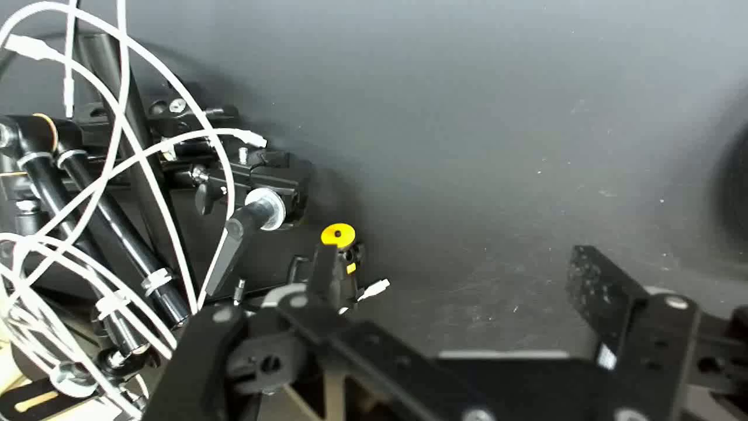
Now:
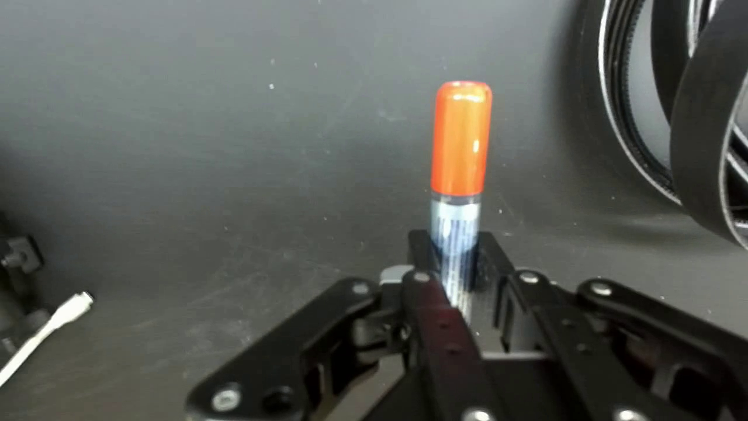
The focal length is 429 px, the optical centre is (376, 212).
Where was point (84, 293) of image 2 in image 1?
[385, 279]
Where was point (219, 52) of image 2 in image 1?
[513, 151]
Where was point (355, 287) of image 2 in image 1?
on the gripper
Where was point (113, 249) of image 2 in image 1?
[411, 254]
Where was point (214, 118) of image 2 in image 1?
[498, 186]
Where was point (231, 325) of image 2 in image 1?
[469, 308]
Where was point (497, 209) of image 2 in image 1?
[662, 253]
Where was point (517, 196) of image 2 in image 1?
[677, 247]
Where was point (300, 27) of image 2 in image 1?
[565, 141]
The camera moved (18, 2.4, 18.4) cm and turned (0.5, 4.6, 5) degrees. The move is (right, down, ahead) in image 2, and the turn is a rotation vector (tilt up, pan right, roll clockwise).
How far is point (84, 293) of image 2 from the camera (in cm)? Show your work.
In image 1: (385, 279)
Lens distortion: small
Corrected for the turn = (385, 279) rotated by (-0.5, -4.6, -5) degrees = (357, 283)
Shift in x = 357 - 84 = 273 px
Pixels from centre = 357 - 376 = -19 px
Depth = (focal length * move right - pixels from centre * move ahead) / shift = (429 * 18 - (-19) * 18.4) / 273 = (7722 - (-349.6)) / 273 = 8071.6 / 273 = 29.6 cm
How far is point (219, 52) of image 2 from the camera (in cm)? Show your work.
In image 1: (513, 151)
Lens distortion: small
Corrected for the turn = (513, 151) rotated by (-0.5, -4.6, -5) degrees = (470, 146)
Shift in x = 470 - 219 = 251 px
Pixels from centre = 470 - 376 = 94 px
Depth = (focal length * move right - pixels from centre * move ahead) / shift = (429 * 18 - 94 * 18.4) / 251 = (7722 - 1729.6) / 251 = 5992.4 / 251 = 23.9 cm
